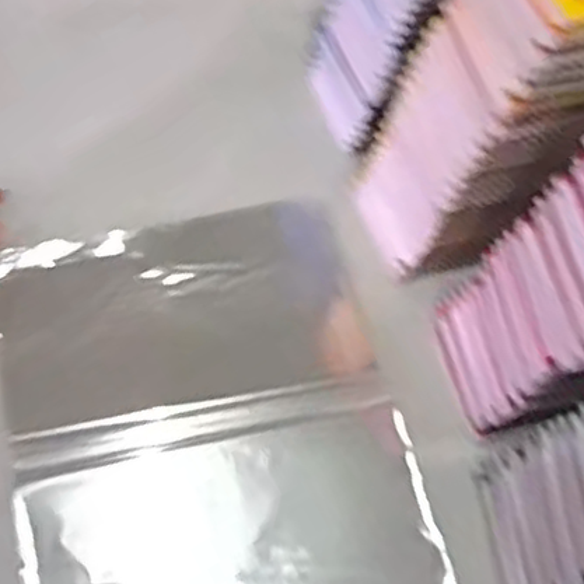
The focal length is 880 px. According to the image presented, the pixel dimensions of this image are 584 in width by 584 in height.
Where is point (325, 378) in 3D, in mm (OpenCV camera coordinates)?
(22, 59, 621)

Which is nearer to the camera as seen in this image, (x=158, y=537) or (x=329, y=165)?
(x=158, y=537)

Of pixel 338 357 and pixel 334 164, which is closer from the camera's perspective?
pixel 338 357

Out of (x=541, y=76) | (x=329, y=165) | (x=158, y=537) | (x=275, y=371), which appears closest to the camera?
(x=541, y=76)

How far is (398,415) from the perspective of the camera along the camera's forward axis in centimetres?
61.3

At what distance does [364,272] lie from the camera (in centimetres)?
64.7

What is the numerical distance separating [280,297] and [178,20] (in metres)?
0.26

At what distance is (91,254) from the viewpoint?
24.70 inches

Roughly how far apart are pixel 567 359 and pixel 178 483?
0.824 feet

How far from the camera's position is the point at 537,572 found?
1.794ft

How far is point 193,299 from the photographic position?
2.068 feet

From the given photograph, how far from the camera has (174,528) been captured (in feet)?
1.86

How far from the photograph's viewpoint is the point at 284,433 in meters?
0.60

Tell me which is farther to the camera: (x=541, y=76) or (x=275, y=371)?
(x=275, y=371)

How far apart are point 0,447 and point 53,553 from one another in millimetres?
77

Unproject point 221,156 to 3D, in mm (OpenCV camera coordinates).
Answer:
(-55, -107, 687)

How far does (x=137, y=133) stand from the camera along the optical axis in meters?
0.68

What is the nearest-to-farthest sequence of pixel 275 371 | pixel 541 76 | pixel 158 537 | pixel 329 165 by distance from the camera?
pixel 541 76 → pixel 158 537 → pixel 275 371 → pixel 329 165

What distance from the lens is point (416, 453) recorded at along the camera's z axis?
0.61m

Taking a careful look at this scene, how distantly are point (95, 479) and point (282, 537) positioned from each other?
12.4cm

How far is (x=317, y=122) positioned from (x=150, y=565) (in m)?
0.35

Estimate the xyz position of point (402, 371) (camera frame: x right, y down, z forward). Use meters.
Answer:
(0.075, 0.054, 0.624)

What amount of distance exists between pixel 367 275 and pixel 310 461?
14.0 centimetres
